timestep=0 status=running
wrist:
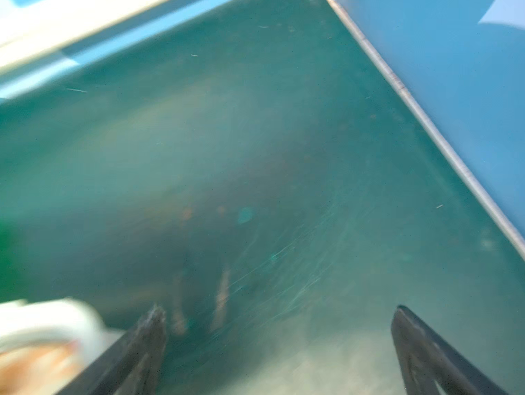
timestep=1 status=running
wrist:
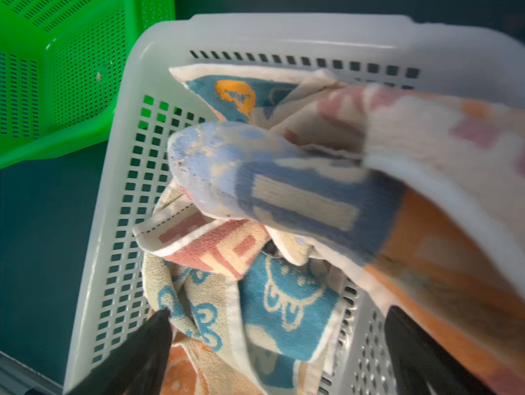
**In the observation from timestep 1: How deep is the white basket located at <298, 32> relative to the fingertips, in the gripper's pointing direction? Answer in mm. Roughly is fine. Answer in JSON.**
{"answer_mm": 102}

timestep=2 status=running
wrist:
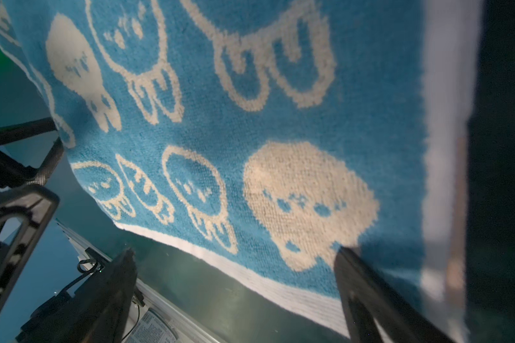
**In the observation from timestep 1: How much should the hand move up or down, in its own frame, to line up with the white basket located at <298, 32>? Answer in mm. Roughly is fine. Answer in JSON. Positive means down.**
{"down_mm": -105}

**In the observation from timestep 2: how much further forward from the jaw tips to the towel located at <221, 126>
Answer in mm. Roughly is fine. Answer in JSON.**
{"answer_mm": 23}

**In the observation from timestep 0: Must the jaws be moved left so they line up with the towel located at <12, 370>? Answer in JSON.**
{"answer": true}

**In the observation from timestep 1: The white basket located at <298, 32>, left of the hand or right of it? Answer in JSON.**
{"answer": "right"}

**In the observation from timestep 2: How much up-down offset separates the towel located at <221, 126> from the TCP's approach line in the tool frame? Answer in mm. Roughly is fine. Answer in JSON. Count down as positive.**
{"down_mm": -51}

